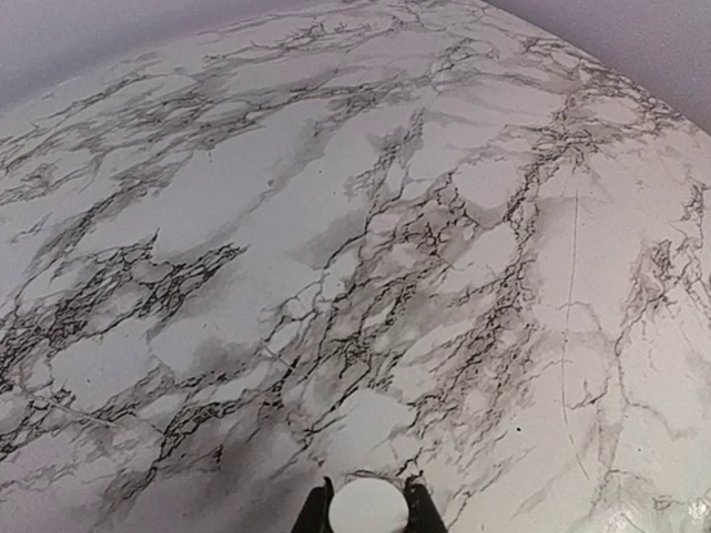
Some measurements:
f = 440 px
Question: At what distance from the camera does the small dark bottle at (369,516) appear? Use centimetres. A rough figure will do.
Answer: Around 7 centimetres

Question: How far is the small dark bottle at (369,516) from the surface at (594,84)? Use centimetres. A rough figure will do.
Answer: Around 53 centimetres

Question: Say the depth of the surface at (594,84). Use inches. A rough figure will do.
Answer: Around 17 inches

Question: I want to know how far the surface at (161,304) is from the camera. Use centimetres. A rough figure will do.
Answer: Around 21 centimetres

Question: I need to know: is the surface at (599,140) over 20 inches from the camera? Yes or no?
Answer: No

